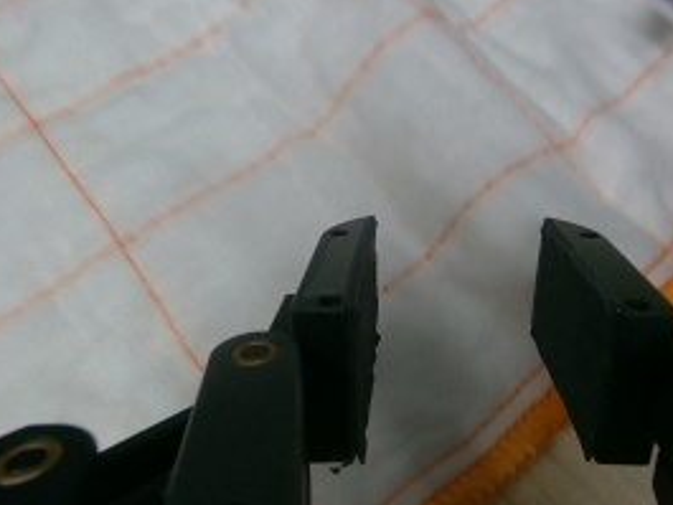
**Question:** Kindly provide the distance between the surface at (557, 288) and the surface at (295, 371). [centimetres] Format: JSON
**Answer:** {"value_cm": 4.5}

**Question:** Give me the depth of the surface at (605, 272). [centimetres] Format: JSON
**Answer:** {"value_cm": 7.4}

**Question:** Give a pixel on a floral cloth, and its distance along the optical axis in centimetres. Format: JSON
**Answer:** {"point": null, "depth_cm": null}

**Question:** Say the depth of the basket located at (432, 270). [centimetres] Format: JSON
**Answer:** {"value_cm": null}

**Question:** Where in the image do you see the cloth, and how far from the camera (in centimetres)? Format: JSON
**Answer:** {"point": [123, 150], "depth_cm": 14.4}

